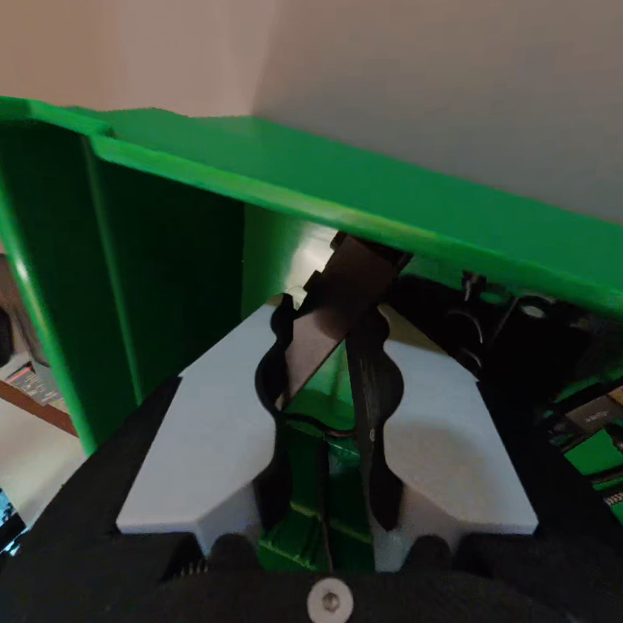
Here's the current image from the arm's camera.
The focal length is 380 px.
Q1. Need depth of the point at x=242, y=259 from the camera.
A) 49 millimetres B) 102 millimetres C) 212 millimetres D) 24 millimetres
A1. C) 212 millimetres

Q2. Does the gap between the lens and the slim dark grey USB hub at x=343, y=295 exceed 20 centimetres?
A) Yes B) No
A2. B) No

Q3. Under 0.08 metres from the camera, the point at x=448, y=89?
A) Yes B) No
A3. B) No

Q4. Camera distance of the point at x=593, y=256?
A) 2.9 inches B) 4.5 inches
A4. A) 2.9 inches

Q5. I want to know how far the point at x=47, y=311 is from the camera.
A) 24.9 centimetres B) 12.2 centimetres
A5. B) 12.2 centimetres

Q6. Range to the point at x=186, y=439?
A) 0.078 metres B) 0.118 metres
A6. A) 0.078 metres

